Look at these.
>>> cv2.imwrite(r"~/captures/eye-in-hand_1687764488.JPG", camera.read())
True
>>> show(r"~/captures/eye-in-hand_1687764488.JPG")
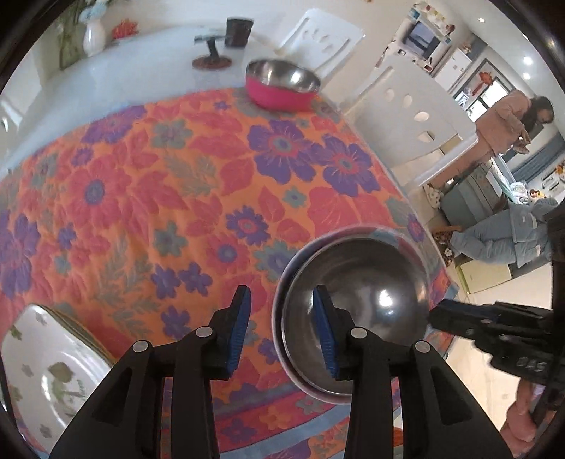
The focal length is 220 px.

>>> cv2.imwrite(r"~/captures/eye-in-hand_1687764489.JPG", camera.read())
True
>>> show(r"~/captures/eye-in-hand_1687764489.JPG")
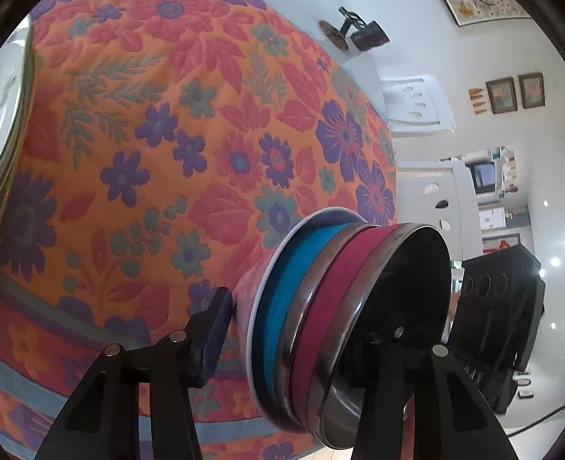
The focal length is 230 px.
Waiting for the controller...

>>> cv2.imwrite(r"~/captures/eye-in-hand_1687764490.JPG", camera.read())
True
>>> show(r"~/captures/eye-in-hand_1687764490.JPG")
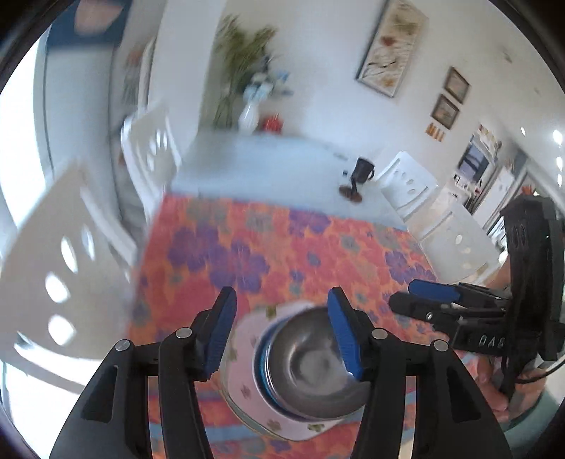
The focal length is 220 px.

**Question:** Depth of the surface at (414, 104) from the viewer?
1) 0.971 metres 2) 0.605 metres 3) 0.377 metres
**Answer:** 1

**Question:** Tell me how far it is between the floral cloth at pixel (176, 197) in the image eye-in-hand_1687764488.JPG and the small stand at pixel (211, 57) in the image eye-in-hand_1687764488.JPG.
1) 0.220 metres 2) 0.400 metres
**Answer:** 2

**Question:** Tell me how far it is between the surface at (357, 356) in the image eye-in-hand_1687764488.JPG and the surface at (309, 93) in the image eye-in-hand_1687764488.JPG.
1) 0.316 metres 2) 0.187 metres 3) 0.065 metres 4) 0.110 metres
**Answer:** 1

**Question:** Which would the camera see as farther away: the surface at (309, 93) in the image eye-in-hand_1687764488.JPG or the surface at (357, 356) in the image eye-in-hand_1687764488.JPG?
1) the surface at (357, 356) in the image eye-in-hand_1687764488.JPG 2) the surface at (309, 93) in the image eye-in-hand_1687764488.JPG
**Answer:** 2

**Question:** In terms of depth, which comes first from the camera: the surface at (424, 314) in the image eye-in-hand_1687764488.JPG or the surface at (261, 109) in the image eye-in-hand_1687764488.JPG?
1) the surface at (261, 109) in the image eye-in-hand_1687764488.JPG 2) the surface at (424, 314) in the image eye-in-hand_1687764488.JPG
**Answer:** 2

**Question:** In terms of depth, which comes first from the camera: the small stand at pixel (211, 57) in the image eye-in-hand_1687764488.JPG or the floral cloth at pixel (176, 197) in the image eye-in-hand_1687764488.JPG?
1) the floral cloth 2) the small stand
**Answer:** 1

